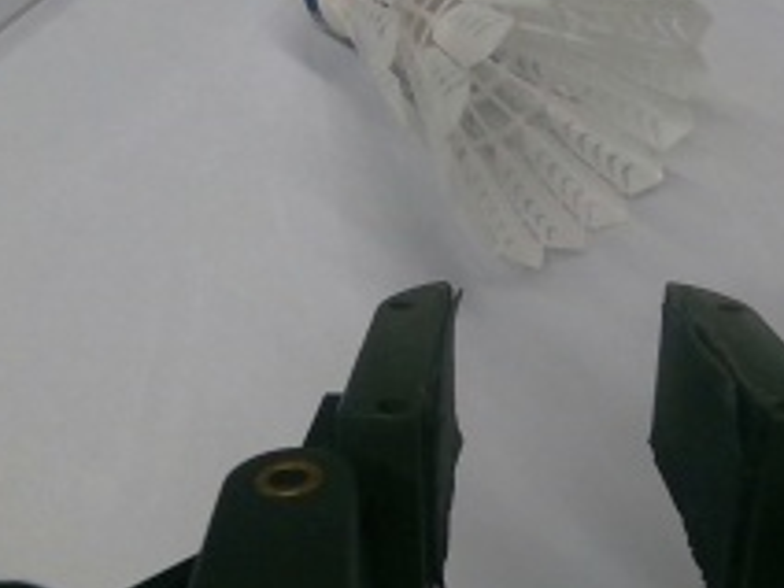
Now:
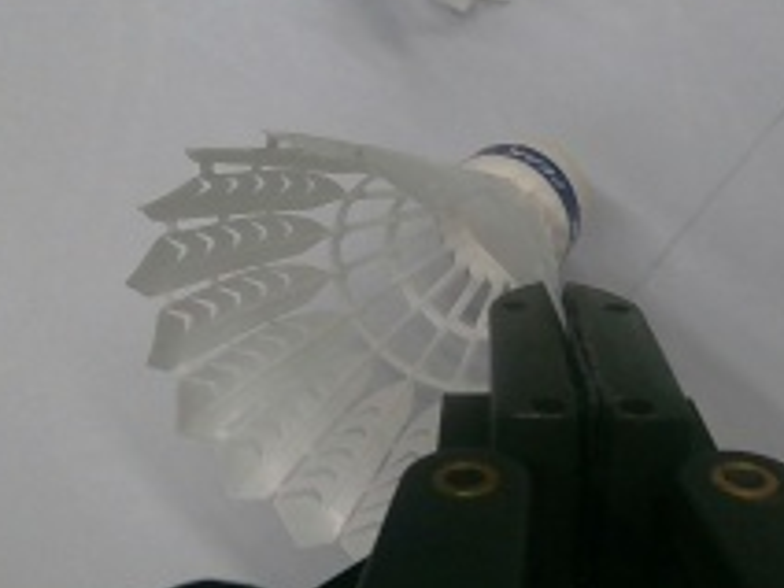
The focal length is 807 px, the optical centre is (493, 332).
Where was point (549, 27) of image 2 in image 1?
[630, 279]
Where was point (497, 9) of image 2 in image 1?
[571, 259]
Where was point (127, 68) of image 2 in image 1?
[168, 324]
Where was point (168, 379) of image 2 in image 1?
out of view
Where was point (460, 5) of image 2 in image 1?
[534, 261]
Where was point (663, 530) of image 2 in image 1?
on the gripper
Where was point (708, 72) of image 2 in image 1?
out of view
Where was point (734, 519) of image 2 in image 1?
on the gripper
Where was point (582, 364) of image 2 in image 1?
on the gripper
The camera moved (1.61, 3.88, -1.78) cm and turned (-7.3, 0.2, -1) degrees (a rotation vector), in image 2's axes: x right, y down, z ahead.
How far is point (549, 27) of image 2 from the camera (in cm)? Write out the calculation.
Same point in image 1: (630, 279)
Lens distortion: small
With the camera's turn undone = (630, 279) rotated by (7.3, -0.2, 1) degrees = (631, 177)
Parallax in y = 177 - 27 = 150 px
Pixels from centre = 177 - 332 = -155 px
Depth = (focal length * move down - pixels from centre * move ahead) / parallax = (807 * 3.88 - (-155) * (-1.78)) / 150 = (3131.16 - 275.9) / 150 = 2855.26 / 150 = 19.0 cm
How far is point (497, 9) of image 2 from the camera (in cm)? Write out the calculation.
Same point in image 1: (571, 259)
Lens distortion: small
With the camera's turn undone = (571, 259) rotated by (7.3, -0.2, 1) degrees = (572, 155)
Parallax in y = 155 - 9 = 146 px
Pixels from centre = 155 - 332 = -177 px
Depth = (focal length * move down - pixels from centre * move ahead) / parallax = (807 * 3.88 - (-177) * (-1.78)) / 146 = (3131.16 - 315.06) / 146 = 2816.1 / 146 = 19.3 cm
